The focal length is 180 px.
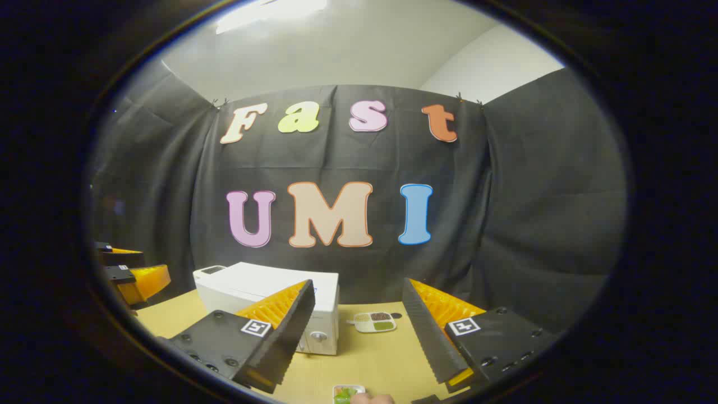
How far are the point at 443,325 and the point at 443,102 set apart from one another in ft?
3.69

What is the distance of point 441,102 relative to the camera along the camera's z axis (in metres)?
0.79

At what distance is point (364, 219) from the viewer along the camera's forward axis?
2.468 ft

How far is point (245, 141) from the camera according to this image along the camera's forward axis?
2.392 ft

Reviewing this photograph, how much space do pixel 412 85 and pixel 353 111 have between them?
1.64 metres

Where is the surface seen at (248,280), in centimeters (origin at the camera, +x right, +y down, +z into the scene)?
(-34.5, 26.0, 43.1)

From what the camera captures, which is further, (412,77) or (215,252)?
(412,77)

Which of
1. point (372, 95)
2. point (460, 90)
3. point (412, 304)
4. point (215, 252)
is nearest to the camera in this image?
point (412, 304)

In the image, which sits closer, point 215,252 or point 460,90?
point 215,252

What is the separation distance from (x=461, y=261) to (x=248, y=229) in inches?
42.19

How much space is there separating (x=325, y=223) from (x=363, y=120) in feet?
1.88

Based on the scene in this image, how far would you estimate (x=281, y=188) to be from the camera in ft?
2.41

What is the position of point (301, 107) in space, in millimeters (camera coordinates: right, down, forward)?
(-305, -584, 766)

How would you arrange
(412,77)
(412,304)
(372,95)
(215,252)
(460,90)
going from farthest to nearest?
(412,77)
(460,90)
(372,95)
(215,252)
(412,304)

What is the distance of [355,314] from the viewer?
647 mm

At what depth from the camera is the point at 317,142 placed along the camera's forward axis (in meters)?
0.76

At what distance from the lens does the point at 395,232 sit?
0.76m

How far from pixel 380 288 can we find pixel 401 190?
52.0 centimetres

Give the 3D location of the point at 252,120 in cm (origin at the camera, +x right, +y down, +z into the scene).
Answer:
(-58.9, -53.3, 74.3)

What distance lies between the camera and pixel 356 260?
75.0cm

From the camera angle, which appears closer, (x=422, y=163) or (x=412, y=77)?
(x=422, y=163)

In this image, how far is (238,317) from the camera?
63 mm

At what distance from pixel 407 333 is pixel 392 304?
0.796 ft
